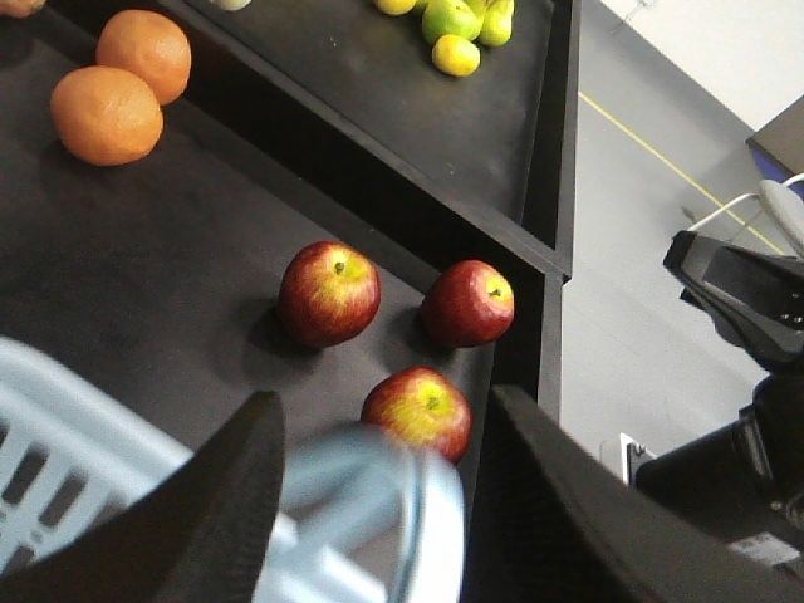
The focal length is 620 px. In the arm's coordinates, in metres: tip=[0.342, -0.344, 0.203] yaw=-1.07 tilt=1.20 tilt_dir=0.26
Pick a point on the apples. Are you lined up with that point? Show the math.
Apples: at (329, 293)
Going straight down, the gripper lands: below the picture
Error right in the picture: about 0.086 m
Error up in the picture: about 0.237 m
Picture right, in the arm's axes = (cos(yaw), sin(yaw)) = (cos(-1.07), sin(-1.07)) = (0.480, -0.877)
Picture up, in the arm's axes = (-sin(yaw), cos(yaw)) = (0.877, 0.480)
Move = error right * picture right + error up * picture up = 0.086 * (0.480, -0.877) + 0.237 * (0.877, 0.480) = (0.249, 0.038) m
Target = tip + move = (0.342, -0.344) + (0.249, 0.038) = (0.591, -0.306) m
Distance to move = sqrt(0.249^2 + 0.038^2) = 0.252 m
Lined up (within 0.02 m)? 0.252 >= 0.02, so no
